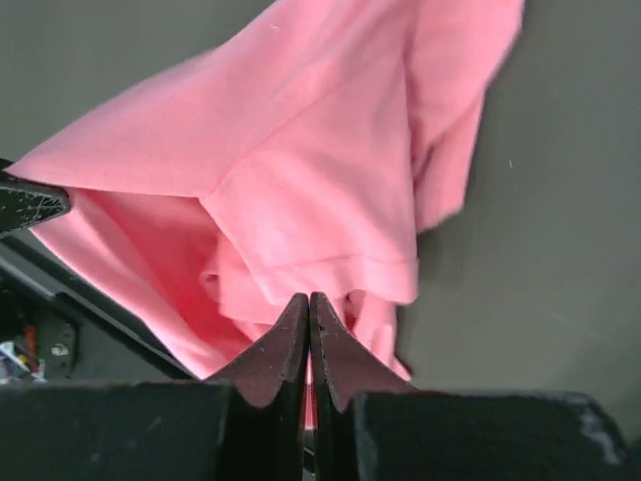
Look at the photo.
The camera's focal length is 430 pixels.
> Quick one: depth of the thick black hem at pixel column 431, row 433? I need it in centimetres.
not in the image
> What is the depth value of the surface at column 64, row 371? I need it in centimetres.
46.9 centimeters
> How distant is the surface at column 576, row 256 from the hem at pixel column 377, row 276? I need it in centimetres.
11.5 centimeters
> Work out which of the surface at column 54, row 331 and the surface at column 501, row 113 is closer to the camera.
the surface at column 501, row 113
